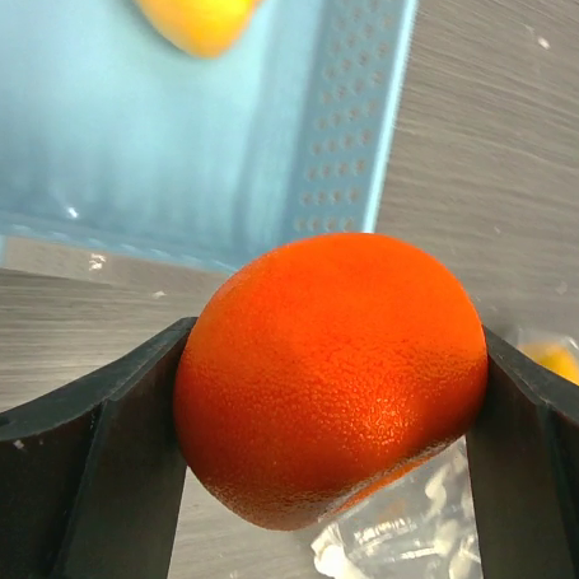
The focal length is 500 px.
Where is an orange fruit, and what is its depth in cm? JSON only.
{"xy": [331, 369], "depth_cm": 9.5}
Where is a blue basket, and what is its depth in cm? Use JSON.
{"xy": [76, 132], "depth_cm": 24.3}
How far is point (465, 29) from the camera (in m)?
0.367
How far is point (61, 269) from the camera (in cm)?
17.3
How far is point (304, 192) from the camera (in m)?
0.286
